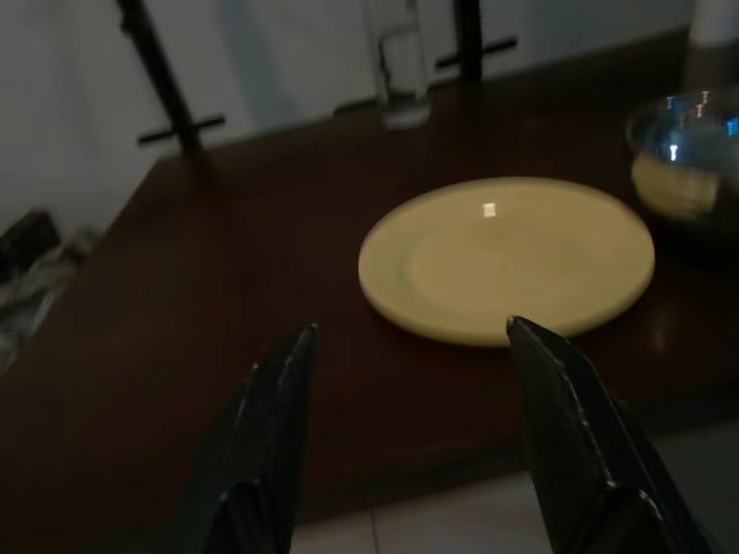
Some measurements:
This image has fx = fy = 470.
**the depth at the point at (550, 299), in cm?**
30.0 cm

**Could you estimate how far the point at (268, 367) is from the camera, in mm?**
88 mm

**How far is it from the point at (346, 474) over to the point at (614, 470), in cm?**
19.5 cm

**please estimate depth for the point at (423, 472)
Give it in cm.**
23.8 cm

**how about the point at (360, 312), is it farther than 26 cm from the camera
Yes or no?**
Yes

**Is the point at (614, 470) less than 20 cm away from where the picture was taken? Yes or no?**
Yes

